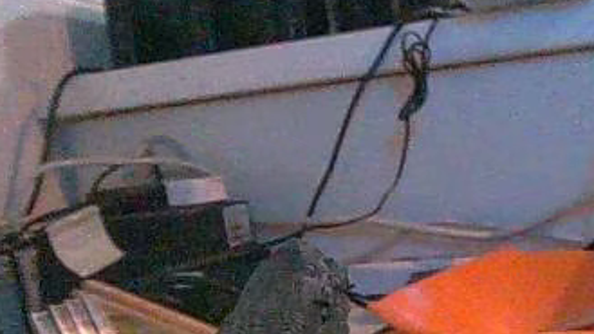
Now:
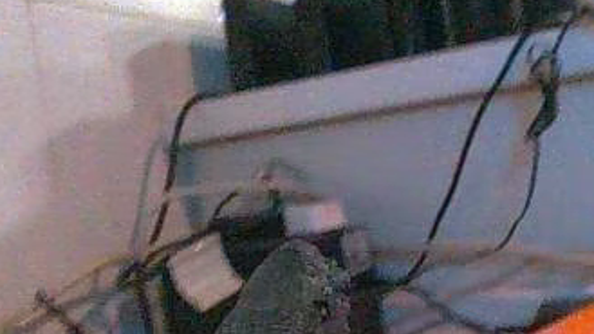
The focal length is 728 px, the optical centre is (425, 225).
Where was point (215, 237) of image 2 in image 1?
[94, 209]
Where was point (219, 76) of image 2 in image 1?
[98, 51]
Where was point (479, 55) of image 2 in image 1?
[357, 41]
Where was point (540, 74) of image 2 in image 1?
[412, 61]
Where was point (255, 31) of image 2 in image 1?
[137, 7]
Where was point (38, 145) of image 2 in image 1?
out of view
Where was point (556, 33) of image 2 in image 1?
[428, 24]
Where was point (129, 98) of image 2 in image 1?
[1, 68]
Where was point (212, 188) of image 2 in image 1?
[90, 161]
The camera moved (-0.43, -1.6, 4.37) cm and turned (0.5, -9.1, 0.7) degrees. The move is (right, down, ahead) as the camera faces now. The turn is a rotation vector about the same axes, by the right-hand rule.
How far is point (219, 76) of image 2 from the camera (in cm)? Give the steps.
Match in image 1: (98, 51)
Lens distortion: small
Corrected for the turn = (98, 51) rotated by (-0.5, 9.1, -0.7) degrees = (227, 70)
Shift in x = 227 - 219 = 8 px, too small to triangulate
Estimated depth ≈ 81.4 cm
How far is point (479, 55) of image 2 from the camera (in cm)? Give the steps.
Match in image 1: (357, 41)
Lens distortion: small
Corrected for the turn = (357, 41) rotated by (-0.5, 9.1, -0.7) degrees = (471, 48)
Shift in x = 471 - 479 = -8 px, too small to triangulate
Estimated depth ≈ 57.9 cm
